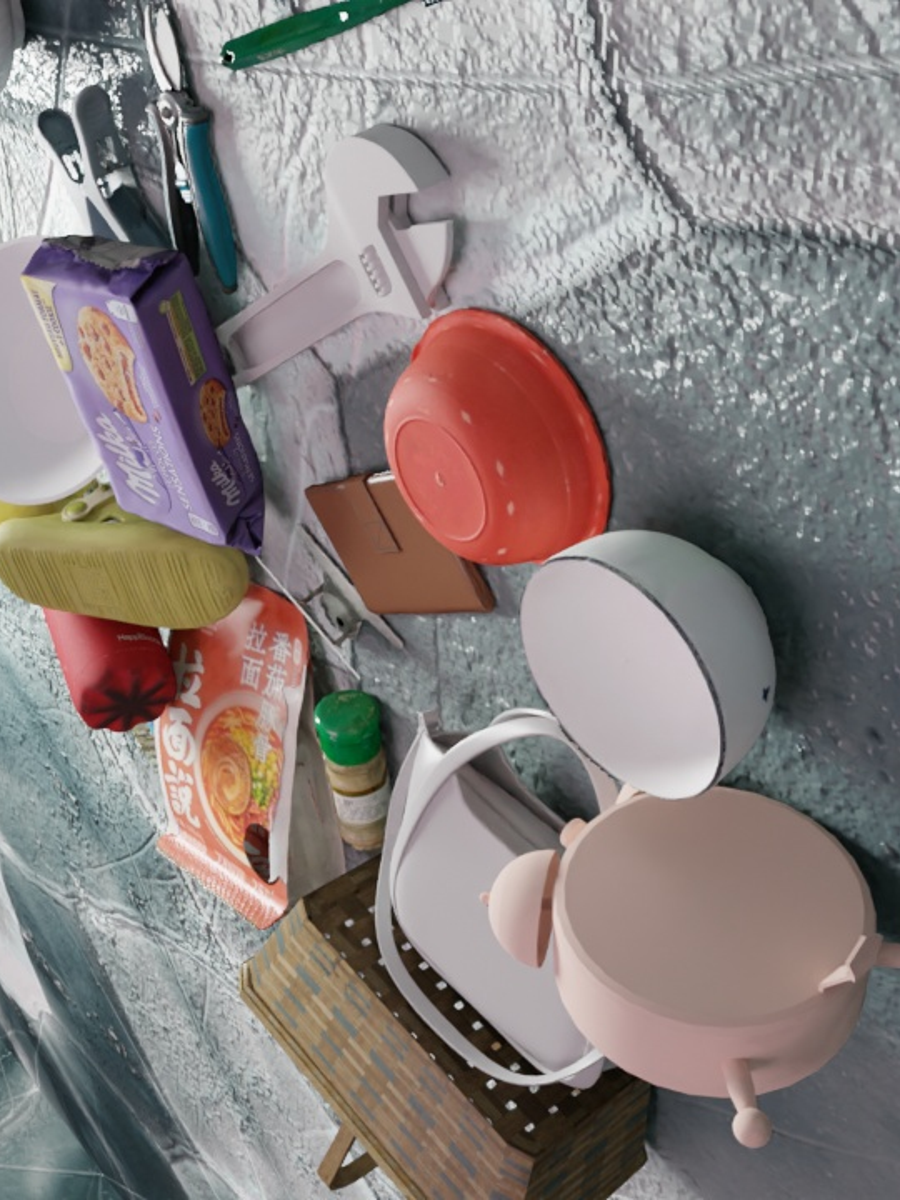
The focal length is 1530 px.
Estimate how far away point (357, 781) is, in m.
0.955
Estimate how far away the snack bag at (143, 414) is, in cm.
88.2
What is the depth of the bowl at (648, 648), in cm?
63.6
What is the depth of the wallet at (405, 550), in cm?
82.7
